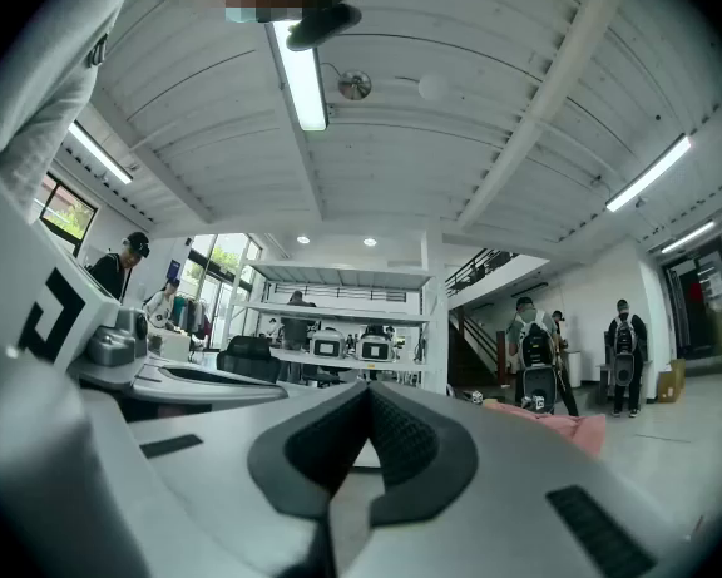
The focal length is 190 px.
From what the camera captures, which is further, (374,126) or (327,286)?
(327,286)

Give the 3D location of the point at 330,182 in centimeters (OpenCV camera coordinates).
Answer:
(-36.4, -123.9, 200.7)

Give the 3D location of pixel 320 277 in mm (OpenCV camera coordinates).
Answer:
(-447, -123, 2038)

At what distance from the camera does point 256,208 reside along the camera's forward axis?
8.049ft

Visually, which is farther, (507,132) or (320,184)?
(320,184)

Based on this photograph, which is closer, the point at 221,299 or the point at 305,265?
the point at 305,265

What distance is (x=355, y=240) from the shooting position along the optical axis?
4188mm

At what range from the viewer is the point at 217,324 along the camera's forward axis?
14.340 ft

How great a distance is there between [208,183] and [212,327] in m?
3.79

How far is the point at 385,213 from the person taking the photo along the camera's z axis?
2.47m

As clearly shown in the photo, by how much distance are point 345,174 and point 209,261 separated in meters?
4.52

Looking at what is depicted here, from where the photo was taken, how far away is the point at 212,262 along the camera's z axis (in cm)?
431.9

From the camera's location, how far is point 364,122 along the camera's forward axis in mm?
1297

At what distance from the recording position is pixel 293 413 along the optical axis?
0.213ft

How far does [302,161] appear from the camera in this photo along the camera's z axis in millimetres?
1562

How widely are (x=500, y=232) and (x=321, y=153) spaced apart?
2658mm

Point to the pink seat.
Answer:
(572, 428)

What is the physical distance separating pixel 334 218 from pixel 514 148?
2.20 m
